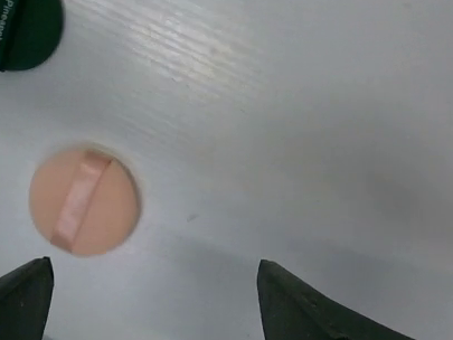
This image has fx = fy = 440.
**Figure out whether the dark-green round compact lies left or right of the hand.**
left

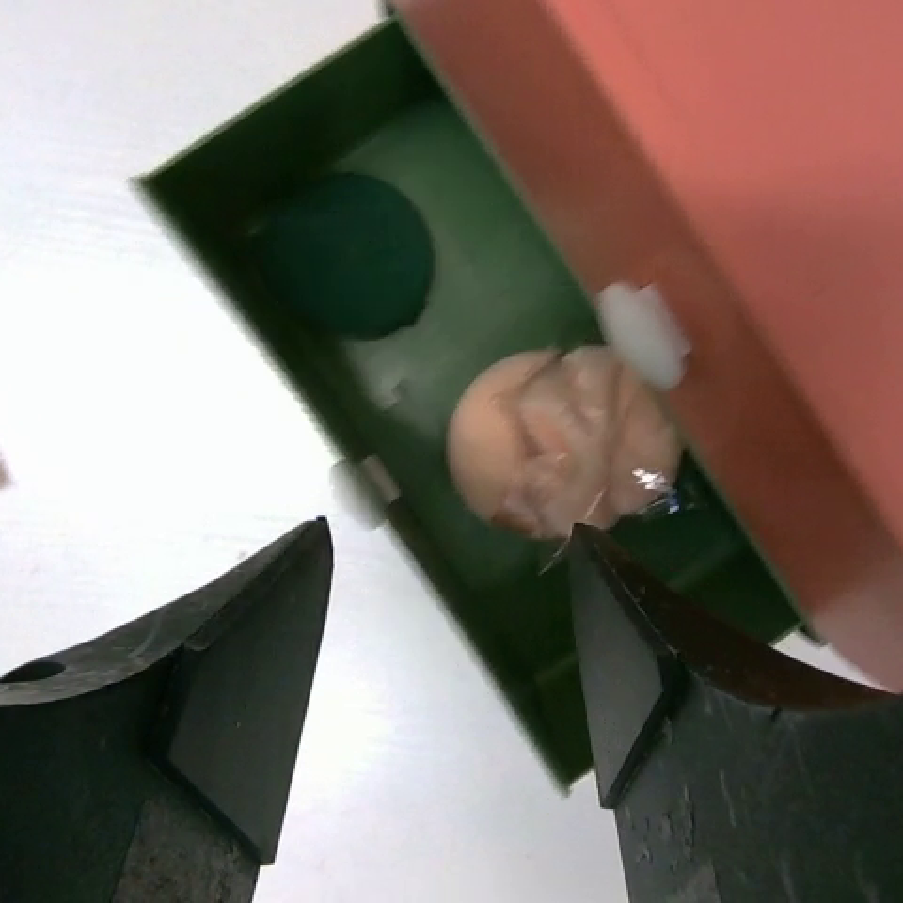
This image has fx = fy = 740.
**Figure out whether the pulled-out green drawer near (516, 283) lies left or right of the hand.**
right

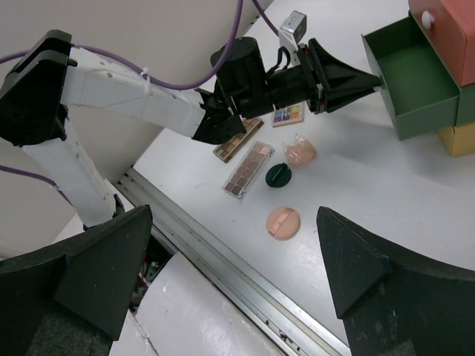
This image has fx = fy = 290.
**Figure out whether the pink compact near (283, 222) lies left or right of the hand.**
right

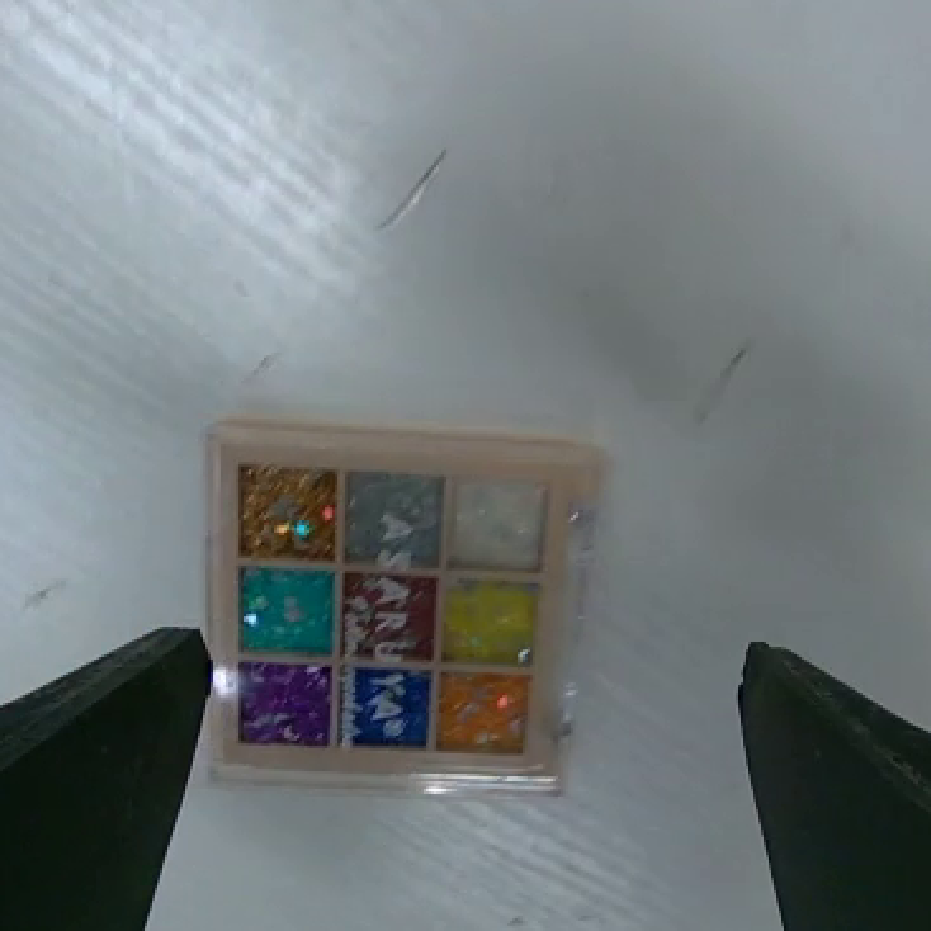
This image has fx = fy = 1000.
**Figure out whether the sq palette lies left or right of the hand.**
left

